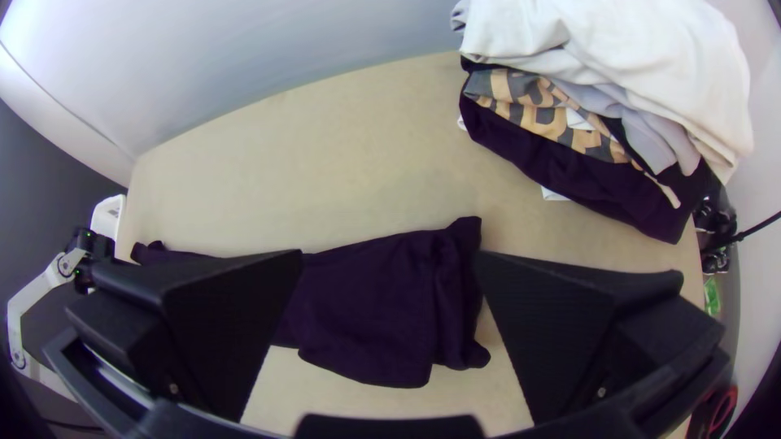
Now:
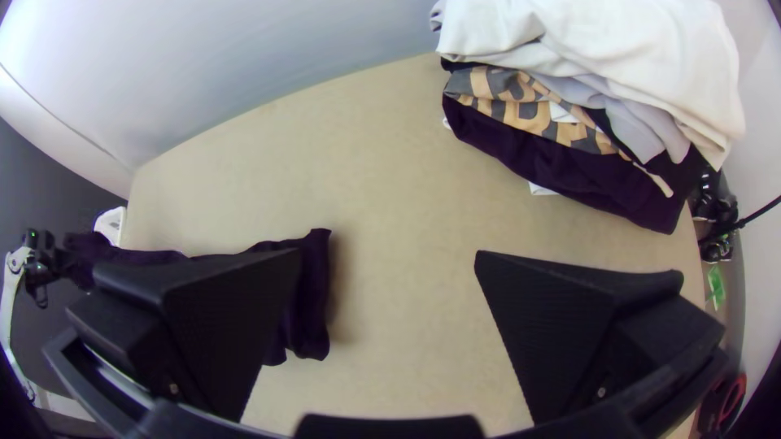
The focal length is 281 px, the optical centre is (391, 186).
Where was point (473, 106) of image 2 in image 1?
[492, 108]
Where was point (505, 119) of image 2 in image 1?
[522, 123]
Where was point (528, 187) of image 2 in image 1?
[540, 192]
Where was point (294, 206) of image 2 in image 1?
[301, 202]
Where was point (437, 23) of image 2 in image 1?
[459, 23]
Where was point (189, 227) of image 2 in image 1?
[190, 218]
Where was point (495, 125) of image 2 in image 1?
[512, 128]
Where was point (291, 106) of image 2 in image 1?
[300, 99]
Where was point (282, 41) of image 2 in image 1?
[293, 32]
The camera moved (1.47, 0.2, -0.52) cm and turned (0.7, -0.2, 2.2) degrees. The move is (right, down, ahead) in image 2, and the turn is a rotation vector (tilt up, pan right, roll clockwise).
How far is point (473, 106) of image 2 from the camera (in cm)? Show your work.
Same point in image 1: (492, 108)
Lens distortion: too large to triangulate
Depth ≈ 26.6 cm
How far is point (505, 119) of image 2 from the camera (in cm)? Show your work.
Same point in image 1: (522, 123)
Lens distortion: too large to triangulate
Depth ≈ 25.7 cm
